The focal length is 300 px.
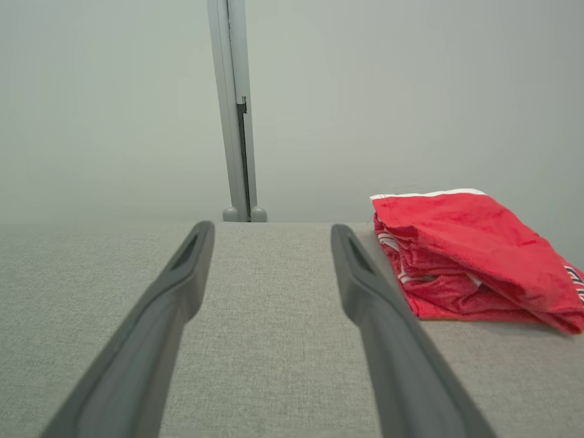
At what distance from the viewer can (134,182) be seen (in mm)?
712

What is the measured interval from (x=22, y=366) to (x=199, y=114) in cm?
53.3

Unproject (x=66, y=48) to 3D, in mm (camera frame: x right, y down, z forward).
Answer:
(-464, -352, 567)

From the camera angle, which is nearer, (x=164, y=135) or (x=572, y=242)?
(x=164, y=135)

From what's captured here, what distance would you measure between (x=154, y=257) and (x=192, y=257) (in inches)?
11.96

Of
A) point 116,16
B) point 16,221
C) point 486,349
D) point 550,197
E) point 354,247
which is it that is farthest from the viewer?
point 16,221

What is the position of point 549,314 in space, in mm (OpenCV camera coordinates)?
(219, 81, 259)

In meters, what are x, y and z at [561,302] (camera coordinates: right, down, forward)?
(0.223, 0.069, 0.252)

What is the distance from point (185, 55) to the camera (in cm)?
57.1

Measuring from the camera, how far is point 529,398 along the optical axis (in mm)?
216

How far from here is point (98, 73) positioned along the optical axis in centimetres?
59.0

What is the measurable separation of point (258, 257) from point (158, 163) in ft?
1.52

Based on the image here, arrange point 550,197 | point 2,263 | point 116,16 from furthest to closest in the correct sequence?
point 550,197 > point 116,16 > point 2,263

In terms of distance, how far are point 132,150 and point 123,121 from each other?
0.220ft

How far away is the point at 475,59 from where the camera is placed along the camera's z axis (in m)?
0.56

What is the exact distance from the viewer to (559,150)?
62.8 cm

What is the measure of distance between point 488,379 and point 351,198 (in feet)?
1.70

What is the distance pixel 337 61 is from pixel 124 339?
619 mm

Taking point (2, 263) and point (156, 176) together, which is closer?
point (2, 263)

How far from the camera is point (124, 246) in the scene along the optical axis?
38.2 cm

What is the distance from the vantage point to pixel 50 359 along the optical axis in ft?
0.75

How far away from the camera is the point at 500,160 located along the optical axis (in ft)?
2.13

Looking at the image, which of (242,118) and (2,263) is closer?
(2,263)
